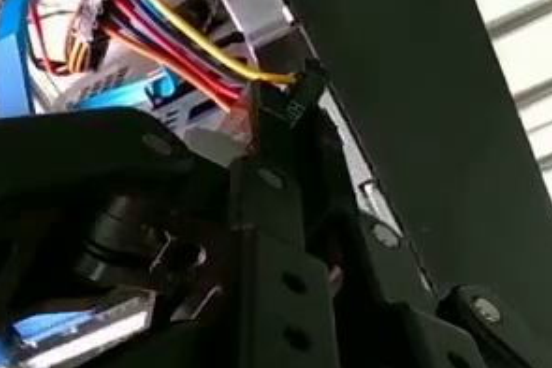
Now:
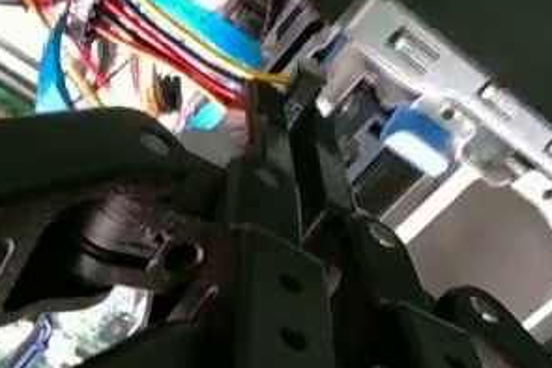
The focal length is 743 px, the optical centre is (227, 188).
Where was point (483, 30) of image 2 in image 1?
[385, 138]
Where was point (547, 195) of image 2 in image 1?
hidden
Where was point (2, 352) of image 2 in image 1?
out of view
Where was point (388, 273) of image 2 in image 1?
on the gripper
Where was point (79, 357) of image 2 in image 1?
out of view
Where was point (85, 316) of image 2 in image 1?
out of view
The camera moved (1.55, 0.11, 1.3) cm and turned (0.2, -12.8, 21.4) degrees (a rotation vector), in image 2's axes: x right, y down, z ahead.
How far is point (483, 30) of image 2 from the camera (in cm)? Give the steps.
Same point in image 1: (385, 138)
Lens distortion: small
With the camera's turn undone = (385, 138) rotated by (-0.2, 12.8, -21.4) degrees = (534, 47)
Shift in x = 534 - 483 = 51 px
Pixels from centre = 534 - 227 = 307 px
Depth = (focal length · move right - pixels from centre · move ahead) / shift = (743 · 1.55 - 307 · 1.3) / 51 = (1151.65 - 399.1) / 51 = 752.55 / 51 = 14.8 cm
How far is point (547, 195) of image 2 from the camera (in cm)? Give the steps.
Same point in image 1: hidden, so can't triangulate
Depth ≈ 18.7 cm
